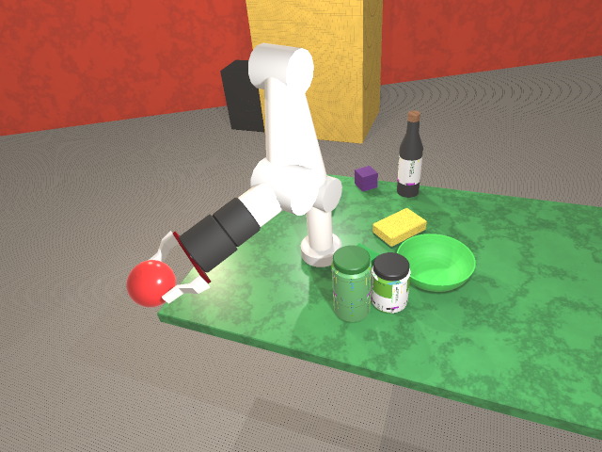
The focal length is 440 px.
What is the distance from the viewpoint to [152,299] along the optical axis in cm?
60.7

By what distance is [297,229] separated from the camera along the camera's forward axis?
1120mm

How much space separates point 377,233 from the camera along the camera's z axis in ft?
3.466

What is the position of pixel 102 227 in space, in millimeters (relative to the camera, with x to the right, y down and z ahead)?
(-1113, 8, 2446)

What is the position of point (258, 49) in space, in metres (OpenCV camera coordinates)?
(-0.068, -0.282, 0.696)

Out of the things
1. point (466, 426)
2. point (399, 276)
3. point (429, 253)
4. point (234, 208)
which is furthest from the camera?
point (466, 426)

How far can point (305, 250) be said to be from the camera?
99.9cm

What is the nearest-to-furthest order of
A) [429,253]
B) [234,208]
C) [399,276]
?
[234,208] < [399,276] < [429,253]

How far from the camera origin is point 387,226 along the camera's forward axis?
1047 millimetres

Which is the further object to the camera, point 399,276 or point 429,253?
point 429,253

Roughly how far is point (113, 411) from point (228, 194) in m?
1.375

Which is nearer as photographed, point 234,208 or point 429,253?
point 234,208

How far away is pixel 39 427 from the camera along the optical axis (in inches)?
60.15

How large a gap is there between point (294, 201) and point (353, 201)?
1.896ft

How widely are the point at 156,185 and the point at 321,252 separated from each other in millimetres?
2031

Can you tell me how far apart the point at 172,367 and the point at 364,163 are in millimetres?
1691

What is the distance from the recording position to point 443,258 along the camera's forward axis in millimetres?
974

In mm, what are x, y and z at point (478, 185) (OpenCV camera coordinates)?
(1002, -226, 2461)

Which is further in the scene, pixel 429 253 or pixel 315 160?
pixel 429 253

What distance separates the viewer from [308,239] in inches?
40.54

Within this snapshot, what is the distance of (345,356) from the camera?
81.0cm

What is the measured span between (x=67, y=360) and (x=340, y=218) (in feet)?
4.362

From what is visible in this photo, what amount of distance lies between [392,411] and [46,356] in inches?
54.39
